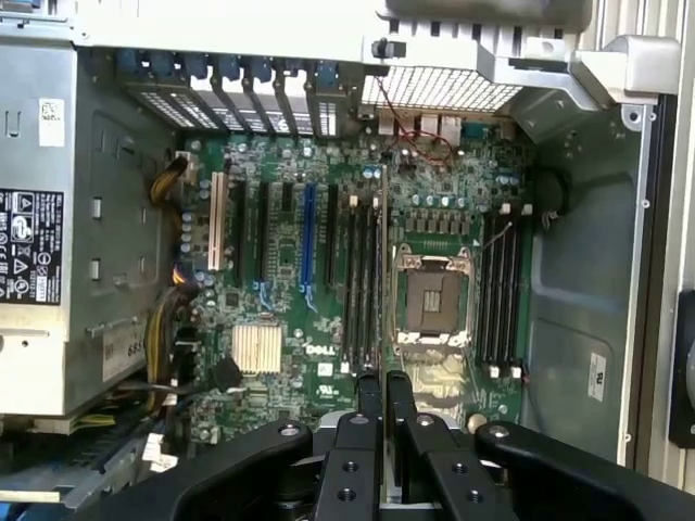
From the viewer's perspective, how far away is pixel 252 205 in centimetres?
38.7

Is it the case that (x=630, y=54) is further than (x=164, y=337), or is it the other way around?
(x=164, y=337)

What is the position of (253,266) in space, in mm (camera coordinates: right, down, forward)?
(-85, 1, 389)

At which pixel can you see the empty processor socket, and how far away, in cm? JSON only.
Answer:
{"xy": [431, 299], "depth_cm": 39.4}

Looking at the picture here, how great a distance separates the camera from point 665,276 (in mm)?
245

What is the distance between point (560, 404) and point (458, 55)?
26.9 cm

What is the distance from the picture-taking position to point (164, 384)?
31.6 cm

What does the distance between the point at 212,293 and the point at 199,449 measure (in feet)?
0.48

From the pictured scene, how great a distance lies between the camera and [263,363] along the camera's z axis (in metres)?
0.39

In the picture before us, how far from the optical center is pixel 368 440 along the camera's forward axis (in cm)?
10.1

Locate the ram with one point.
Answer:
(382, 272)

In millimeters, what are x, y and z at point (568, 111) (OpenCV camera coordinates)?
(144, -100, 275)

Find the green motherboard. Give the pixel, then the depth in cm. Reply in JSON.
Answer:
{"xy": [283, 228], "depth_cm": 39.0}

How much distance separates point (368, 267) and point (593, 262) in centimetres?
17.9

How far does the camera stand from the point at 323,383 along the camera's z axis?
1.300 ft

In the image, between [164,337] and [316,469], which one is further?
[164,337]

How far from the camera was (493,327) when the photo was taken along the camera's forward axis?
0.40 meters

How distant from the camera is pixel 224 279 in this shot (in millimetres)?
390

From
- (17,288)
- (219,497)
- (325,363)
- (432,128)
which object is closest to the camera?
(219,497)

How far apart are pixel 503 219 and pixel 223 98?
0.26 metres
